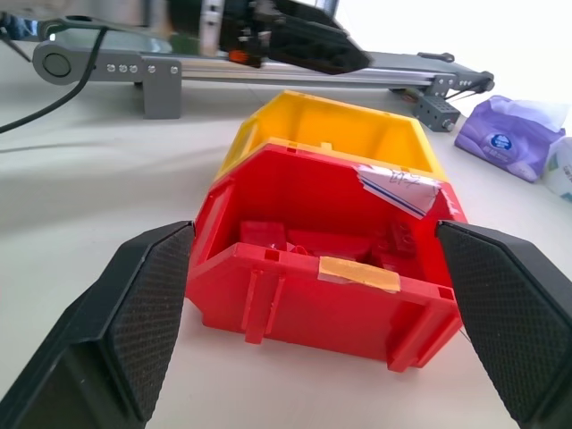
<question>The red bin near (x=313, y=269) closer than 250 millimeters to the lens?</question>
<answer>yes</answer>
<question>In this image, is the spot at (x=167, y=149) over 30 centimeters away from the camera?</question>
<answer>yes</answer>
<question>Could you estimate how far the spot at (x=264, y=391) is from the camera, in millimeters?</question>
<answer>It's about 184 millimeters away.</answer>
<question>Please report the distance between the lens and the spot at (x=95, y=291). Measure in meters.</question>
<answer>Looks like 0.064 meters.</answer>
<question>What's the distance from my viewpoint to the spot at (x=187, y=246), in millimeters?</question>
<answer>93 millimeters, roughly.</answer>
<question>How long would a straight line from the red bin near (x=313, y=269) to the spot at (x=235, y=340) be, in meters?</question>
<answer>Looks like 0.077 meters.</answer>
